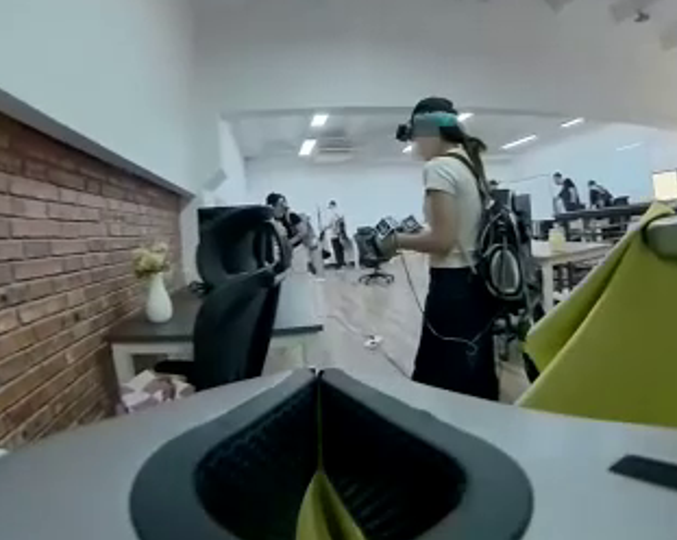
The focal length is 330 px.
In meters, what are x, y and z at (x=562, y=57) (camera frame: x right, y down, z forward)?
(2.595, -2.257, 2.839)

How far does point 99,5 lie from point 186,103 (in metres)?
1.358

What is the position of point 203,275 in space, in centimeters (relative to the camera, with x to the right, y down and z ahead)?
(-25.1, 1.5, 58.8)

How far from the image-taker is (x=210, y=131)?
2.282 m

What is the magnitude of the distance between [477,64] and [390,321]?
9.092ft

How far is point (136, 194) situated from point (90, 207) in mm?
473

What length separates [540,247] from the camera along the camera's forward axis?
235.4 cm

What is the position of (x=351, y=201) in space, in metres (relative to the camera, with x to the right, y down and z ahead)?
(0.209, -1.051, 4.973)

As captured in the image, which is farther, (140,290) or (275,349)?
(140,290)

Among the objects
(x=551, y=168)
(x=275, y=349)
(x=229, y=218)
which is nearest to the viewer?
(x=229, y=218)

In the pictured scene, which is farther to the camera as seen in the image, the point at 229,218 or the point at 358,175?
the point at 358,175

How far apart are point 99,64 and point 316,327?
1198mm

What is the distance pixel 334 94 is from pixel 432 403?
2784 mm

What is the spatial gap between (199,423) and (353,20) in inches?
126.29

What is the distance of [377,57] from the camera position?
247.6 centimetres

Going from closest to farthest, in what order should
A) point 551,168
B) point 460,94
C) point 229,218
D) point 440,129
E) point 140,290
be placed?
point 229,218 < point 440,129 < point 140,290 < point 460,94 < point 551,168

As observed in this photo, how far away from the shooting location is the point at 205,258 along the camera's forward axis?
0.596 metres

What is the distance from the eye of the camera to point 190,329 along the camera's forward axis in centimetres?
112.3

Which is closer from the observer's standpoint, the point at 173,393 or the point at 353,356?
the point at 173,393

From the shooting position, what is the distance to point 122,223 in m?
1.324

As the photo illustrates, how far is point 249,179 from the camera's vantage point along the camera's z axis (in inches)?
198.36

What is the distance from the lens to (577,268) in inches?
128.48

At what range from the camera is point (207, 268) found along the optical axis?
59.5cm
